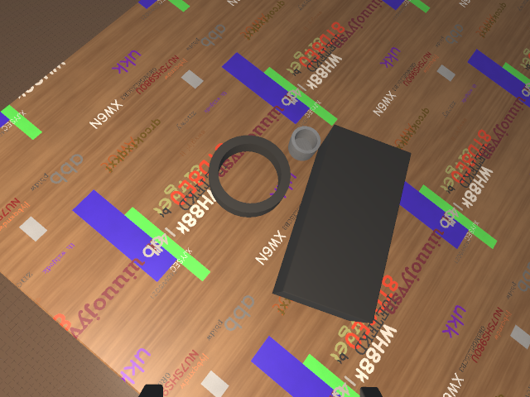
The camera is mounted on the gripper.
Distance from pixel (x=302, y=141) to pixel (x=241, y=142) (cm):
8.6
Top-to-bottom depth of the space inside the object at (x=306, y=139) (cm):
2.4
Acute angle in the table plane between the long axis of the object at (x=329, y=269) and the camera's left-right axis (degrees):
71
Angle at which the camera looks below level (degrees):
72
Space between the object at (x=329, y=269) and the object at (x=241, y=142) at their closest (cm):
2.3
